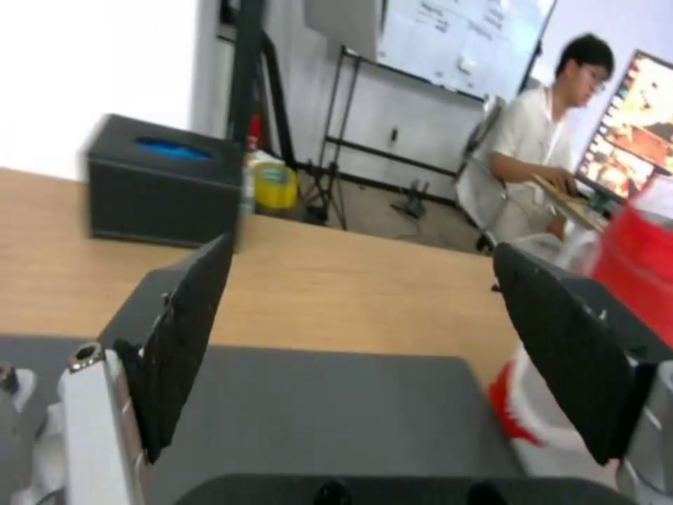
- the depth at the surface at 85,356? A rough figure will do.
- 7 cm
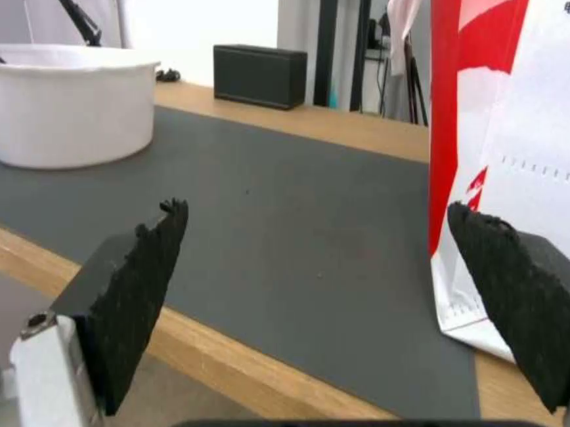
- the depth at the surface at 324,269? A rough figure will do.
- 30 cm
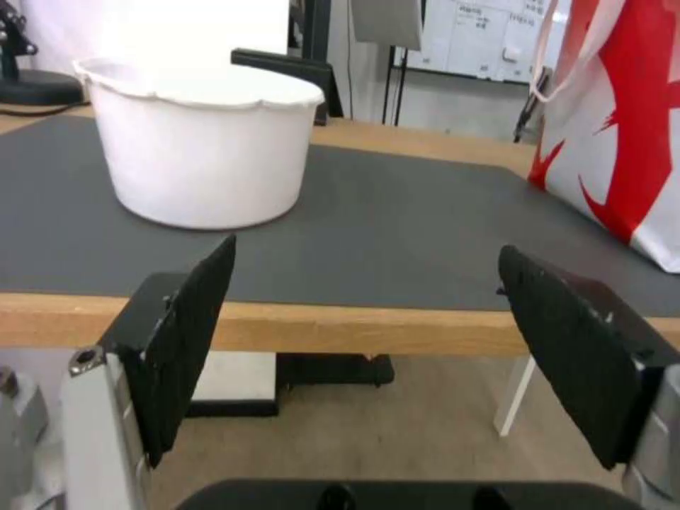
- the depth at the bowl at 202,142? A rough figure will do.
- 28 cm
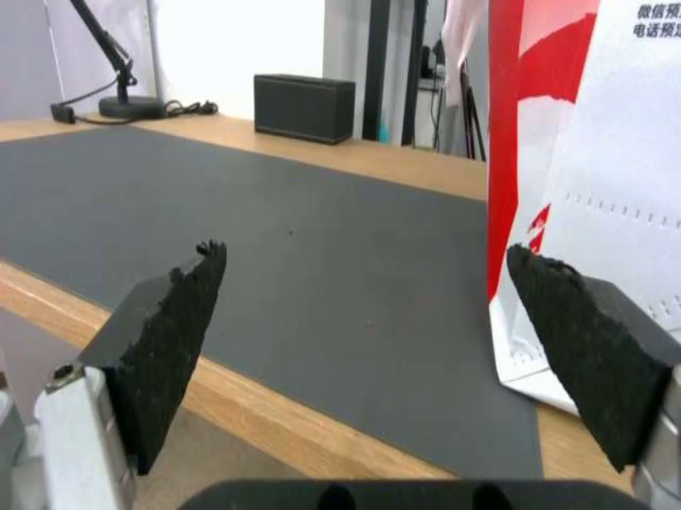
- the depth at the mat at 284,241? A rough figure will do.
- 39 cm
